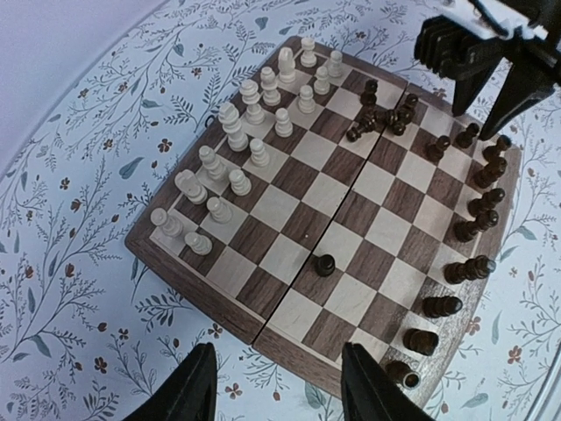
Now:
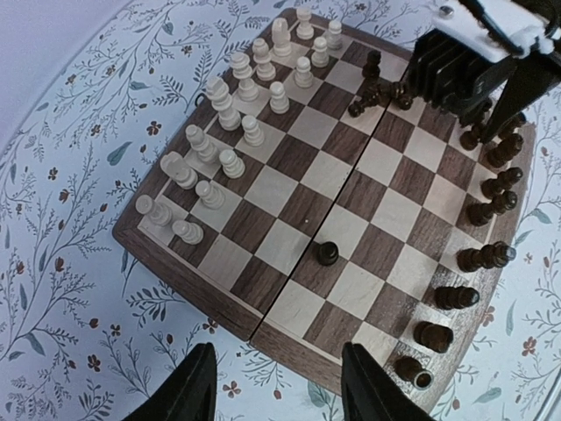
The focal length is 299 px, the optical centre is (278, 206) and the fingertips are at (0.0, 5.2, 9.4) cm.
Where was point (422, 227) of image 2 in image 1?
[412, 243]
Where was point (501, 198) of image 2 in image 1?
[484, 217]
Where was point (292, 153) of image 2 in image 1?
[294, 173]
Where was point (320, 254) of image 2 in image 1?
[319, 266]
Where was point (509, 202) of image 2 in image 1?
[491, 220]
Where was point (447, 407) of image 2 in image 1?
[436, 411]
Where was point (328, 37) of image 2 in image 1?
[329, 66]
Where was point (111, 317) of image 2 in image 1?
[120, 321]
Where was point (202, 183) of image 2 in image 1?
[213, 199]
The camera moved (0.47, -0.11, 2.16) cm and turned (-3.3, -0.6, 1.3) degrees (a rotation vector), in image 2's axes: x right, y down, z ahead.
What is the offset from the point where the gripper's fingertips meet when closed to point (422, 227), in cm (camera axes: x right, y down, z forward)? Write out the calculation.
Match in image 1: (412, 243)
Lens distortion: too large to triangulate
Depth by eye ≈ 19.7 cm
Right of the camera ≈ 10.4 cm
Down from the camera ≈ 1.5 cm
Offset = (right, down, depth) - fingertips = (10.4, 1.5, 19.7) - (0.0, 5.2, 9.4) = (10.4, -3.7, 10.3) cm
Would the fingertips close on that exact spot? no
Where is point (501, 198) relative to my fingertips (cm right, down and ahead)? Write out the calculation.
Match in image 1: (484, 217)
Lens distortion: too large to triangulate
Depth by eye ≈ 15.7 cm
Right of the camera ≈ 14.5 cm
Down from the camera ≈ -0.5 cm
Offset = (right, down, depth) - fingertips = (14.5, -0.5, 15.7) - (0.0, 5.2, 9.4) = (14.5, -5.7, 6.3) cm
Would the fingertips close on that exact spot? no
